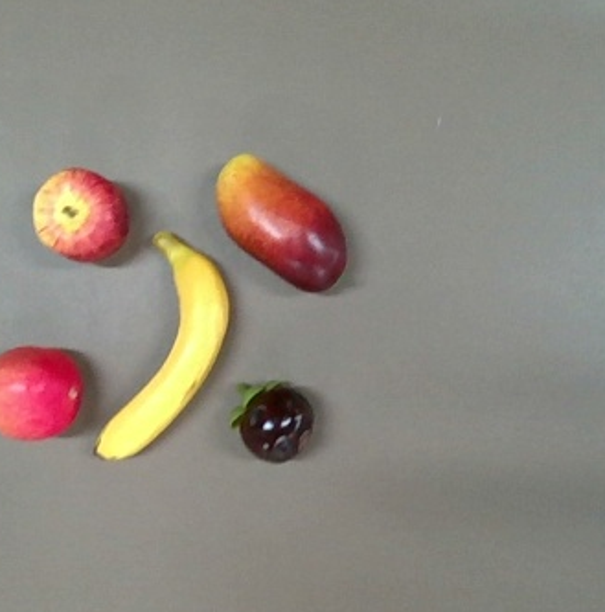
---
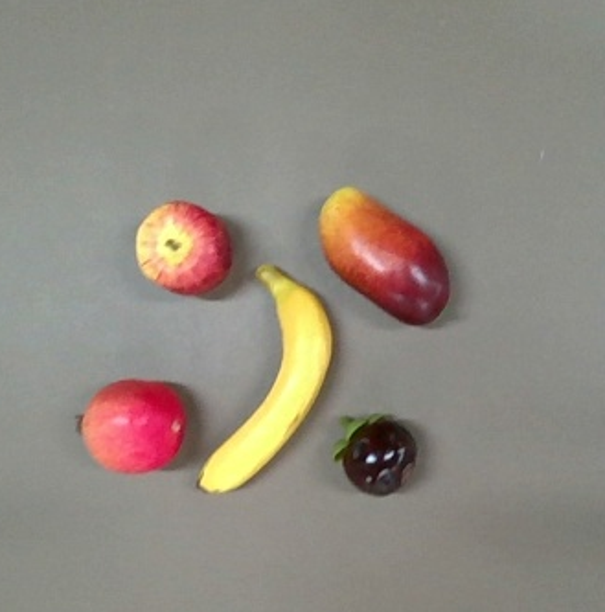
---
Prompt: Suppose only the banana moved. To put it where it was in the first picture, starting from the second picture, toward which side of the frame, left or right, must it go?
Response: Left

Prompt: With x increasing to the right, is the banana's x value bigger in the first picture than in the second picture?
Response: No

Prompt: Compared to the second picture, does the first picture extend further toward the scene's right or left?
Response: Right

